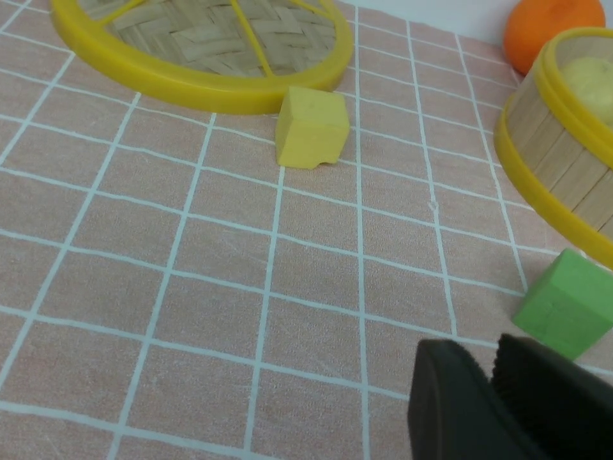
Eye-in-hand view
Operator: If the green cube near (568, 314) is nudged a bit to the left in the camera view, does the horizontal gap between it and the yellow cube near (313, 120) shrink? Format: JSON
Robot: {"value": "yes"}
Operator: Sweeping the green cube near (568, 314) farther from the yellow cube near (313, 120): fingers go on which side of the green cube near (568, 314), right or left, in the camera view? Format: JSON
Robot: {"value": "left"}
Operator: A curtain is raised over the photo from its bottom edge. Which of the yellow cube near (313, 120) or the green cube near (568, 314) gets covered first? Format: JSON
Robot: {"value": "the green cube"}
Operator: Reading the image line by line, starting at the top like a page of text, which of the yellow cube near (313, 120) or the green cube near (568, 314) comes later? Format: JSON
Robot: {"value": "the green cube"}
